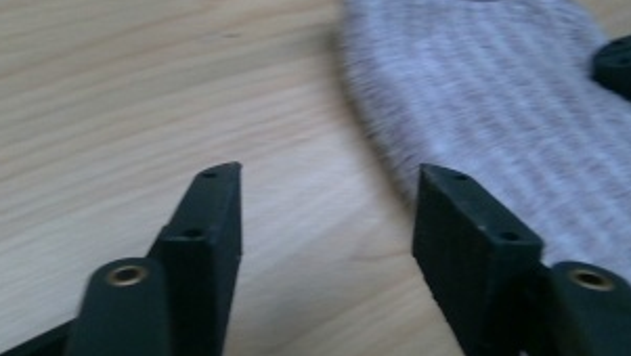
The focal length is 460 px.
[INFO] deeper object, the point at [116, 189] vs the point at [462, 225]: the point at [116, 189]
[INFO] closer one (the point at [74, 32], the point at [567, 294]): the point at [567, 294]
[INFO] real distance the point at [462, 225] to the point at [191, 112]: 0.112m
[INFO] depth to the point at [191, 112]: 0.162m
